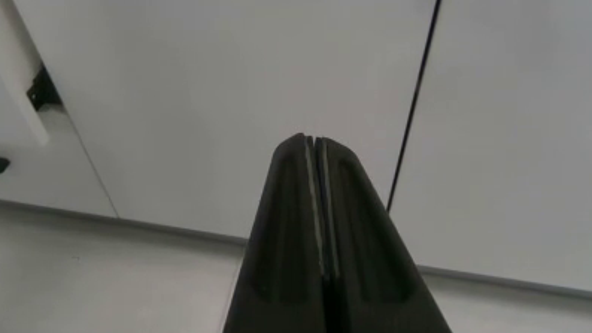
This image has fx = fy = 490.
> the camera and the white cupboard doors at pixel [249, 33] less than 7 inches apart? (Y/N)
N
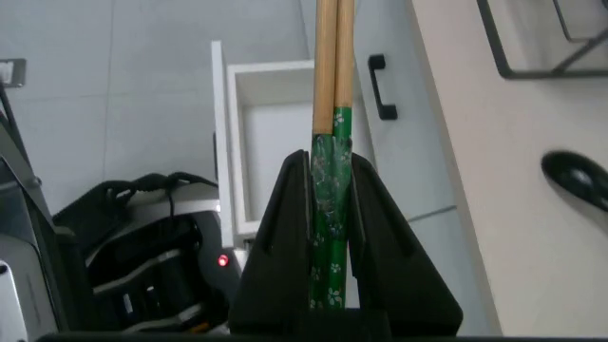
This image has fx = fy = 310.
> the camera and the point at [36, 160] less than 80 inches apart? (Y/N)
Y
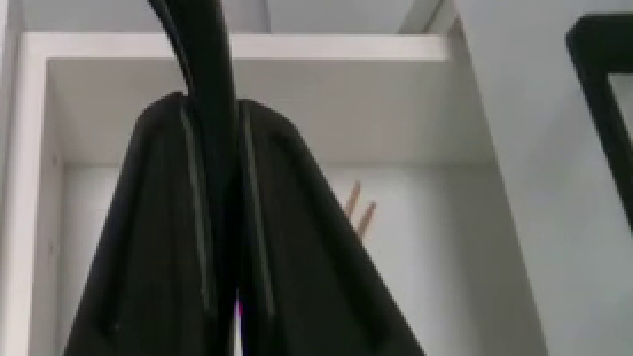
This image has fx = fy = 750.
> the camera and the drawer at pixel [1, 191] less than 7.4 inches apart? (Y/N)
N
